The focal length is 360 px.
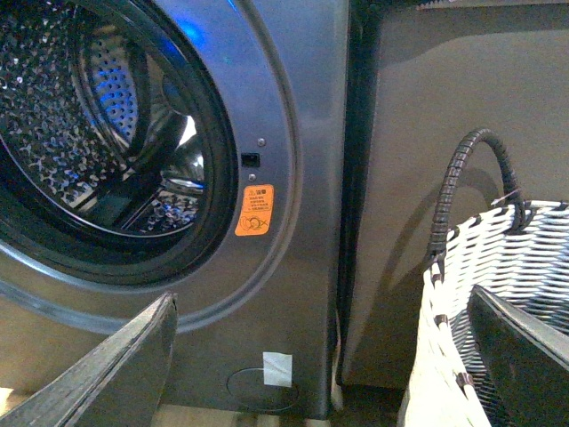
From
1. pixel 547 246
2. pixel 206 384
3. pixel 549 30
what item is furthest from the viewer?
pixel 206 384

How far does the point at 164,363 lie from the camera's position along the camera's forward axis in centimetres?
9.1

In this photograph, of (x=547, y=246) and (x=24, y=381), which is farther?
(x=24, y=381)

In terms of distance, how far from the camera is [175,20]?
0.955 feet

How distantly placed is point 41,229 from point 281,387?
40.7 cm

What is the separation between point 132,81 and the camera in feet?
2.497

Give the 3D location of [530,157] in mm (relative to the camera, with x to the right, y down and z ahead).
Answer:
(233, -58, 333)

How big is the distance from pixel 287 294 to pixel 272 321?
0.168 ft

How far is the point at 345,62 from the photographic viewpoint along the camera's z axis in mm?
296

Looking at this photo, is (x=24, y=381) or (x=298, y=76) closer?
(x=298, y=76)

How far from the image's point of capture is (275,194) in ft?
1.197

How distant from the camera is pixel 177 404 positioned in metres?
0.587

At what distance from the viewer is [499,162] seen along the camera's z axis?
0.316 meters

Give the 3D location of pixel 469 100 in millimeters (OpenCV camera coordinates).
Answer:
(166, -105, 315)

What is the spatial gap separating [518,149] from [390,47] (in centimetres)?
15.5

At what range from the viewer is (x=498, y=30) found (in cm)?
28.7

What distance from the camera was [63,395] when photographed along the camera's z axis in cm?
6.3

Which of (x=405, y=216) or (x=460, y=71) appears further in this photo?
(x=405, y=216)

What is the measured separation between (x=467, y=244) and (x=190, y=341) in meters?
0.373

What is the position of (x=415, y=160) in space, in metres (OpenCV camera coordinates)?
(0.129, -0.057, 0.349)

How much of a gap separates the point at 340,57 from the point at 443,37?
0.088 m

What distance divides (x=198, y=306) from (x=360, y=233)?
0.227 m

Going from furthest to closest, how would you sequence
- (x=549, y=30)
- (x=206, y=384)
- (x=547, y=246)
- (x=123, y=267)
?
1. (x=206, y=384)
2. (x=123, y=267)
3. (x=547, y=246)
4. (x=549, y=30)
